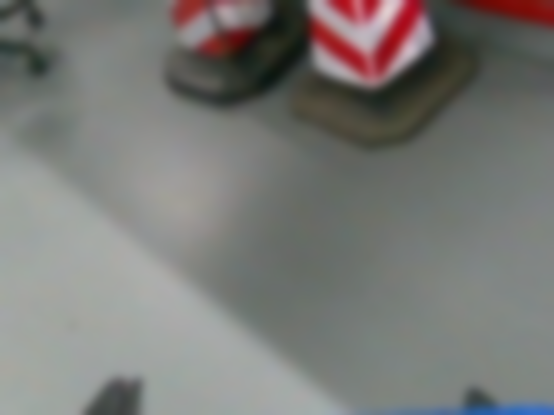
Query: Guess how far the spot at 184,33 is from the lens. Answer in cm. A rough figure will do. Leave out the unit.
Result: 186
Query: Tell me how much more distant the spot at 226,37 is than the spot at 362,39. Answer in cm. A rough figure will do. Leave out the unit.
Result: 30
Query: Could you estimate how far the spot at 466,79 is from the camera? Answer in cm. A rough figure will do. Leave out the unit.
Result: 161
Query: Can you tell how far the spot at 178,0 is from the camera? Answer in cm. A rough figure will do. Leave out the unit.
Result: 180
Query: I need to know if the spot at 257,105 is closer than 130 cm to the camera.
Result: No
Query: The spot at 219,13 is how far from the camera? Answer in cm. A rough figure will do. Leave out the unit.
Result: 176
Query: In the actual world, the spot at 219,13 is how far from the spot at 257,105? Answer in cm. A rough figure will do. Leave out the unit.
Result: 25
